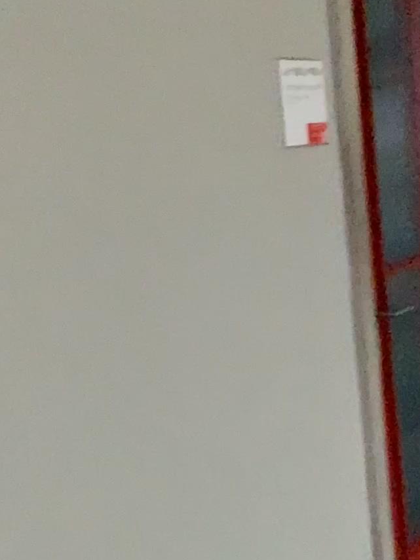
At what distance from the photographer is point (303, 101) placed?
263 cm

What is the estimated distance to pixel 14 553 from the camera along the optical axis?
1.80m

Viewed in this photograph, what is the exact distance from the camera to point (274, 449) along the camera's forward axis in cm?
248

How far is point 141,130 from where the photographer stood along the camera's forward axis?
211cm

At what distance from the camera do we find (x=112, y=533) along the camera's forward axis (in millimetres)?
2008

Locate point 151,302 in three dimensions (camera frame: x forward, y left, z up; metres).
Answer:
(2.12, 0.12, -0.05)

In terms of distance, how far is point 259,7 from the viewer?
8.14ft

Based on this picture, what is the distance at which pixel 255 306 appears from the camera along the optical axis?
2.43 metres

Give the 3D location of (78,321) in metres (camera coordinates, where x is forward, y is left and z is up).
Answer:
(1.94, 0.24, -0.08)

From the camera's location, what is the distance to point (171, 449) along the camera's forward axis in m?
2.16

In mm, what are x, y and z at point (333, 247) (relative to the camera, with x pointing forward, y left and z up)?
(2729, -321, 82)

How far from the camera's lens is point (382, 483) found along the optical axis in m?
2.93
